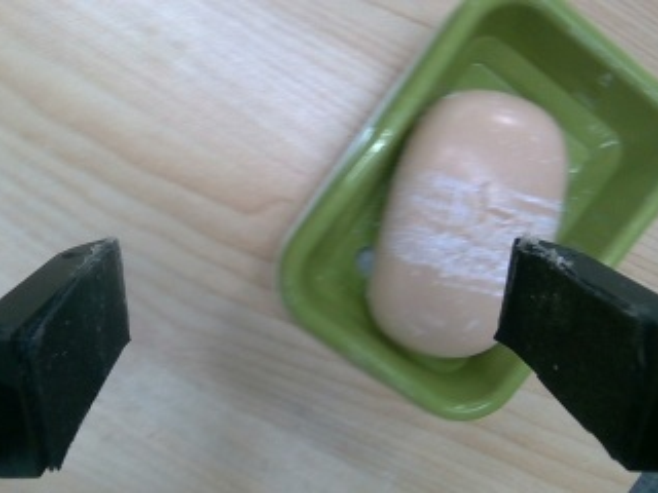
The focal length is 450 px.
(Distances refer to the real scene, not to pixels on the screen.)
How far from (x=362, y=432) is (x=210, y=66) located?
15.7 cm

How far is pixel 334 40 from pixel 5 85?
0.411ft

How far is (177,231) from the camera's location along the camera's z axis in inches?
6.74

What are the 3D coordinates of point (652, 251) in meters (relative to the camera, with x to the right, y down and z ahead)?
(0.134, 0.002, 0.197)

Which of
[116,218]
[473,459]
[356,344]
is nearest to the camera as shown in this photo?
[356,344]

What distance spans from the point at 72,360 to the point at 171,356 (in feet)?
0.369

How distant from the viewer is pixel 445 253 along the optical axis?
0.483 feet

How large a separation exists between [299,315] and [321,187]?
0.057 metres

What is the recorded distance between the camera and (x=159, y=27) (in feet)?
0.529

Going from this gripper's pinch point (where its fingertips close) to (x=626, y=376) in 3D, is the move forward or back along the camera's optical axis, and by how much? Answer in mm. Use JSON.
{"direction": "back", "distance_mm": 43}

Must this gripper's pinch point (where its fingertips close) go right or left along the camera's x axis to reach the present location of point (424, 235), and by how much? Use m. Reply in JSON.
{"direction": "right", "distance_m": 0.032}

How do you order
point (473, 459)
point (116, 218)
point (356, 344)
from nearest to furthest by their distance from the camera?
1. point (356, 344)
2. point (116, 218)
3. point (473, 459)

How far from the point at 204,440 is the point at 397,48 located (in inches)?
6.87

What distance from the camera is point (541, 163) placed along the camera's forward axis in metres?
0.151

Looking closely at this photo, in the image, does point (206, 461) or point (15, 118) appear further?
point (206, 461)

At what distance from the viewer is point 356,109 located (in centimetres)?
17.3

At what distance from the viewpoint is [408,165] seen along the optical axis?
14.7 centimetres

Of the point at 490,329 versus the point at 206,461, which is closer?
the point at 490,329

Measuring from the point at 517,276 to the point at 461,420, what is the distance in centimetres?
7.5

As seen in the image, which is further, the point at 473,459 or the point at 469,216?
the point at 473,459

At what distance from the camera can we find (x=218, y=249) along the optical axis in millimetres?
174

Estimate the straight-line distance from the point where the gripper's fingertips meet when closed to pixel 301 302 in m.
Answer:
0.029

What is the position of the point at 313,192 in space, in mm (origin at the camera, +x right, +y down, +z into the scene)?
(-6, -21, 175)

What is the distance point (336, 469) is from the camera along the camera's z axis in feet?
0.615

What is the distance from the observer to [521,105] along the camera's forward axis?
15.1 centimetres

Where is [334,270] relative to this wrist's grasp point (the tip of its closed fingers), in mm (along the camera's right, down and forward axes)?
(3, 3, 60)

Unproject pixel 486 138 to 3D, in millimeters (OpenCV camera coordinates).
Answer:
(49, -34, 146)
